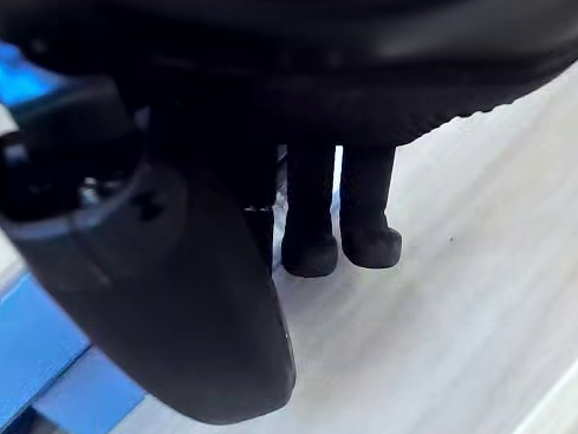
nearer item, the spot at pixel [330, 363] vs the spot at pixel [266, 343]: spot at pixel [266, 343]
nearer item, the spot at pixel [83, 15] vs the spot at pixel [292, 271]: spot at pixel [83, 15]
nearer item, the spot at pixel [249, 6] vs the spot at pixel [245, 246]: spot at pixel [249, 6]
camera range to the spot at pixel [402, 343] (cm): 10.8
